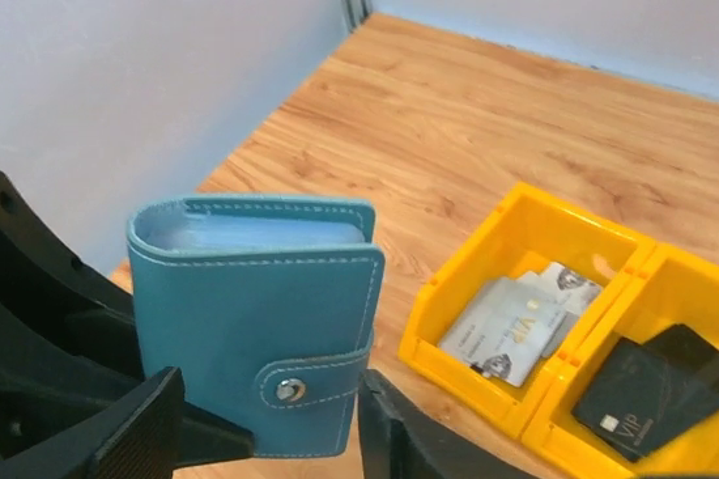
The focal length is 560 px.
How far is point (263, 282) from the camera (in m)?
0.155
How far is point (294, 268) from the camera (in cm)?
15.4
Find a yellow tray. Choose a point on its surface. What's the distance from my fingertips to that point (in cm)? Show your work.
Where the fingertips would meet: pixel (270, 385), depth ≈ 14.9 cm
Yellow tray: pixel (539, 229), depth ≈ 49.9 cm
Ahead = object depth - fingertip depth = 49.9 - 14.9 = 35.0 cm
Right of the fingertips ≈ 22.5 cm
Down from the fingertips ≈ -9.2 cm
Distance = √(ahead² + right² + down²) = √(35.0² + 22.5² + (-9.2)²) = 42.6 cm
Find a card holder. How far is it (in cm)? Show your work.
Location: (258, 265)
Edges: (137, 325), (373, 325)
Size in the image = 373 - 137 = 236 px
True size ≈ 7.0 cm
Depth = focal length × true size / size in the image = 560 × 7.0 / 236 = 16.6 cm
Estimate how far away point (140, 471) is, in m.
0.112
